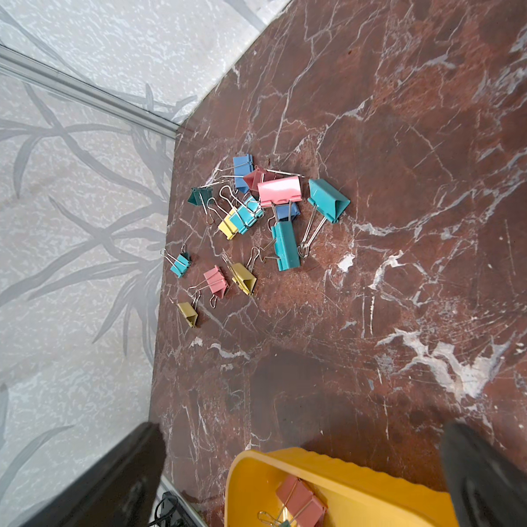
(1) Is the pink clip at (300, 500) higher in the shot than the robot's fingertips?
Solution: No.
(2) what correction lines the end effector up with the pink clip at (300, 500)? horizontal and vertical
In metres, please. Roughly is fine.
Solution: 0.00 m to the left, 0.22 m down.
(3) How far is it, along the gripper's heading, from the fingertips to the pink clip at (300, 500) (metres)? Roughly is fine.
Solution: About 0.10 m.
